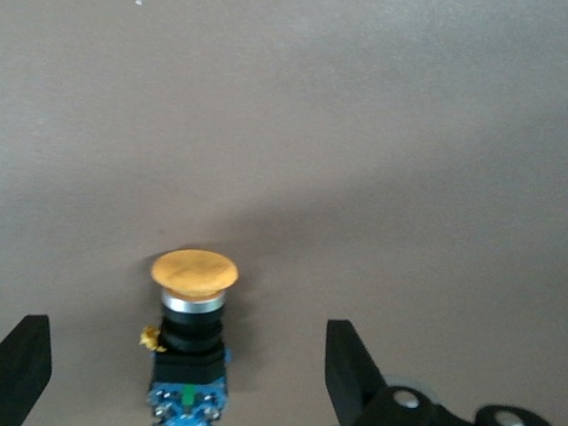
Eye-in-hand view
<question>How far forward must the end effector still travel before its fingertips come level with the button at (190,340) (centimeters)? Reply in plain English.</question>
<answer>It's 4.3cm.</answer>
